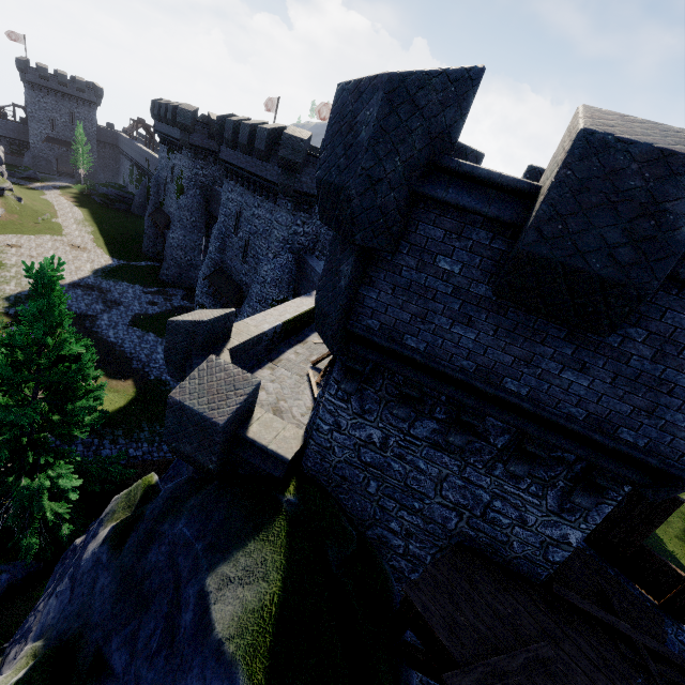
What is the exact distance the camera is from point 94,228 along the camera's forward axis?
45.4 m

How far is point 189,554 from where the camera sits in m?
6.72

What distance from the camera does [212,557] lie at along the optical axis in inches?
251

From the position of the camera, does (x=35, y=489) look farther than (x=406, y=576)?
Yes

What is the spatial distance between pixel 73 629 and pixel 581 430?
10.8 m

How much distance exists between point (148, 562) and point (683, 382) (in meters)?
9.74

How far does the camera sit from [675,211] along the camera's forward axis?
320 cm

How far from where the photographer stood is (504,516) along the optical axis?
5922mm

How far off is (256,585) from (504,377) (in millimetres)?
5237

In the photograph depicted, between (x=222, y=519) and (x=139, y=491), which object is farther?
(x=139, y=491)

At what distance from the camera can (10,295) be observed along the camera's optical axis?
86.6ft

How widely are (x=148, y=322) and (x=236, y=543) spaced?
1108 inches

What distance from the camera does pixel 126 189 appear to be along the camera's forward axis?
59.7 metres

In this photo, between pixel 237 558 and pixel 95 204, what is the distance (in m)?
67.9

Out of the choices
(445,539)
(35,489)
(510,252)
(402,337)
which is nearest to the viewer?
(510,252)

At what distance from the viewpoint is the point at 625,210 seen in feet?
10.9

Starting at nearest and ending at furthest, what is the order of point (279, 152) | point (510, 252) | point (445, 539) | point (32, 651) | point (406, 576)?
point (510, 252) < point (445, 539) < point (406, 576) < point (32, 651) < point (279, 152)

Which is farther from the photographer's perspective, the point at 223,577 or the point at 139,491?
the point at 139,491

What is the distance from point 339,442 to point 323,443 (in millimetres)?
362

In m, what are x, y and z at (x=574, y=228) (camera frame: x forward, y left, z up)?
(3.52, -2.38, 1.17)

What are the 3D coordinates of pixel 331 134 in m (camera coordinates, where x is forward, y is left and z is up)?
(4.65, 0.15, 2.83)

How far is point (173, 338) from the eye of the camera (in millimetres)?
9594

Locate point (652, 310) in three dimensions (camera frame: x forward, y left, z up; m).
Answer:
(3.92, -3.55, 0.36)
